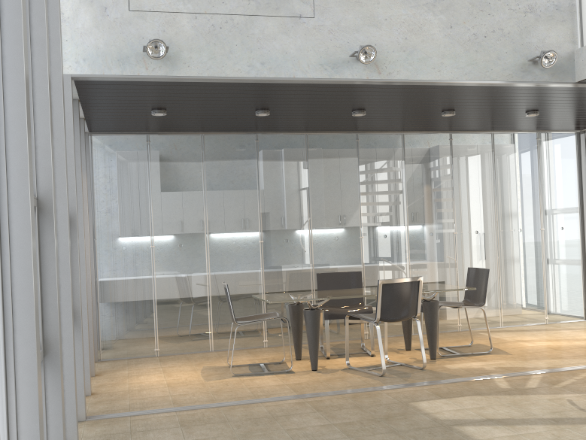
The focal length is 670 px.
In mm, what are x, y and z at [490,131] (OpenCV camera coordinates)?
(2694, -1212, 9177)

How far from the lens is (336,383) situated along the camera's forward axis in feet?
20.0

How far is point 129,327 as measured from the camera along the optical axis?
25.9ft

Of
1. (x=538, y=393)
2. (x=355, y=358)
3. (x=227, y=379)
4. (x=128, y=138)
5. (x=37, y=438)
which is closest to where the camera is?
(x=37, y=438)

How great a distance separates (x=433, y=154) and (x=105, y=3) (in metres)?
5.05

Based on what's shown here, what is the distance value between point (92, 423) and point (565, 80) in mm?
5143

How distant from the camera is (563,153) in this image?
9478 mm

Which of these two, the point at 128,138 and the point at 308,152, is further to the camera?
the point at 308,152

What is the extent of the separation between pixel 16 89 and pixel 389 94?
4468 mm

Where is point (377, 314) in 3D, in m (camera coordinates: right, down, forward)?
(0.80, 0.89, 6.33)

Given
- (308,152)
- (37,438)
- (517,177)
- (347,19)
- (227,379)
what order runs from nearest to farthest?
(37,438), (347,19), (227,379), (308,152), (517,177)

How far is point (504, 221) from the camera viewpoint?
922 cm

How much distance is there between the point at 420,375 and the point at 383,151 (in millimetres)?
3459

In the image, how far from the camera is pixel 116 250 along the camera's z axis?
791cm

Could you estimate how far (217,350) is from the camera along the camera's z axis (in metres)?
8.17

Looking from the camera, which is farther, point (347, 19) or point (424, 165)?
point (424, 165)

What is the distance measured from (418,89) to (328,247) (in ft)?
9.29

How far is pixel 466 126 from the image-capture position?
868cm

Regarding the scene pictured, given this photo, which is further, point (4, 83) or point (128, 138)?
point (128, 138)

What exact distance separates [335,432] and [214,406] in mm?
1246

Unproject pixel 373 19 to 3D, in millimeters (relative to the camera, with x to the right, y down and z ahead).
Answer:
(700, -1747, 5857)

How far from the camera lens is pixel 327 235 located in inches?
337

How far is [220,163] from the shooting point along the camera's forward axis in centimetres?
827
